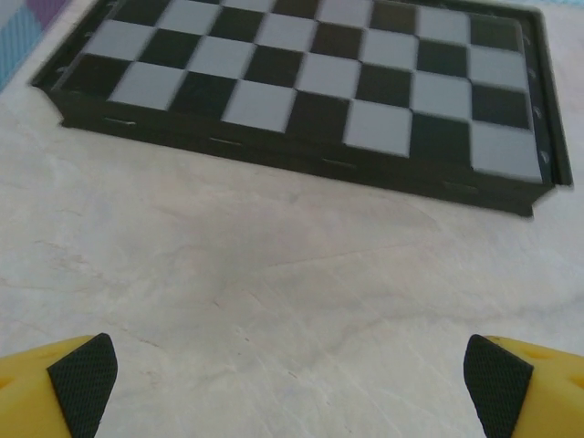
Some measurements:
(1) Let me know the depth of point 148,111.
a. 0.239 m
b. 0.141 m
Solution: a
(2) In terms of distance from the camera, does point 110,92 exceed point 301,342?
a. No
b. Yes
Solution: b
(3) distance camera point 391,364
a. 0.411 m
b. 1.706 m
c. 0.202 m
d. 0.838 m
Solution: c
(4) Could you estimate how far point 161,84 is from the camera?
a. 0.248 m
b. 0.124 m
Solution: a
(5) ok so point 82,49 and point 144,422, which one is further away from the camera in this shot
a. point 82,49
b. point 144,422
Solution: a
